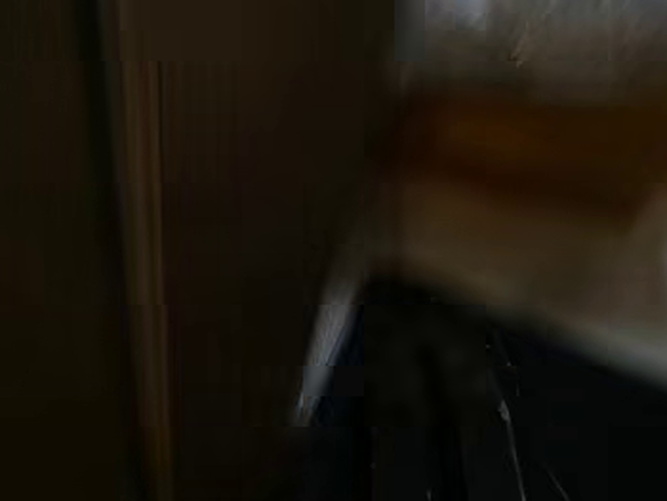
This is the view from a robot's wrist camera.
Pixel (597,362) lies at roughly 90.0 cm from the camera.
The range from the camera to pixel (397,435) is 8.1 cm.
From the lens, pixel (464,399) is about 8.6 cm away.
